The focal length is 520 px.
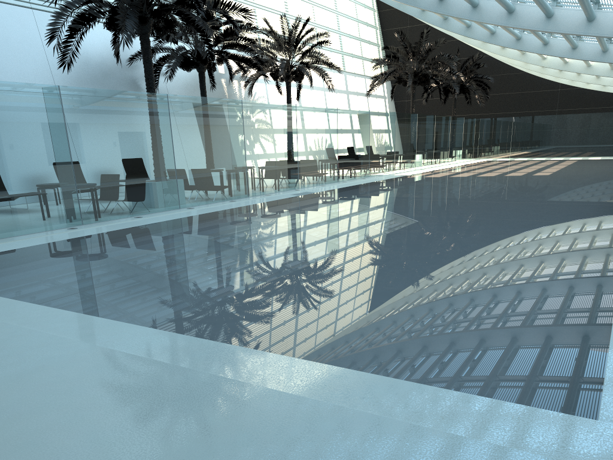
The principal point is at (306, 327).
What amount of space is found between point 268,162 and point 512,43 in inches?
408

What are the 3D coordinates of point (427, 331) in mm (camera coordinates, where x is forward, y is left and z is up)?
(4345, -1009, -36)

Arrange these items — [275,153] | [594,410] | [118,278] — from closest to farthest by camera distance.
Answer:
[594,410] < [118,278] < [275,153]

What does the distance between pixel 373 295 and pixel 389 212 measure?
6.56m

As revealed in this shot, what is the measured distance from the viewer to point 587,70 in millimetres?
22800

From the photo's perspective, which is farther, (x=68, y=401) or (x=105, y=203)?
(x=105, y=203)

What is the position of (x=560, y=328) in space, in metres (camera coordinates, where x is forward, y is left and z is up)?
(4.31, -2.10, -0.01)

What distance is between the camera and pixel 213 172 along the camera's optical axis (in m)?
13.9

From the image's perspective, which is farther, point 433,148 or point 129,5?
point 433,148

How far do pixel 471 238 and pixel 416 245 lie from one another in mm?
1052

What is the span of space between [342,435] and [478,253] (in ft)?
17.1

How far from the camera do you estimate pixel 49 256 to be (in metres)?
7.96

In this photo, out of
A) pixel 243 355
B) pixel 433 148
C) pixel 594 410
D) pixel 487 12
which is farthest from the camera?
pixel 433 148

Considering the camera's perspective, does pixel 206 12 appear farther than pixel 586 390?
Yes

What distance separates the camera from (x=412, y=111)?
1114 inches

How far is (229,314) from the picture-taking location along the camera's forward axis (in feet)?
16.3

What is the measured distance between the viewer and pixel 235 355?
3.96m

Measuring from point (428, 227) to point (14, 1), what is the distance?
15.1 m

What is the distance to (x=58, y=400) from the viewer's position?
326cm

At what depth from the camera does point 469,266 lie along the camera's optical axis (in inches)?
256

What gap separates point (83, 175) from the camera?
35.0 ft

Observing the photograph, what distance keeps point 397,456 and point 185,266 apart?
513 centimetres

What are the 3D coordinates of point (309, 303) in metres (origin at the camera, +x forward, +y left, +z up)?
(5.19, -0.03, 0.23)
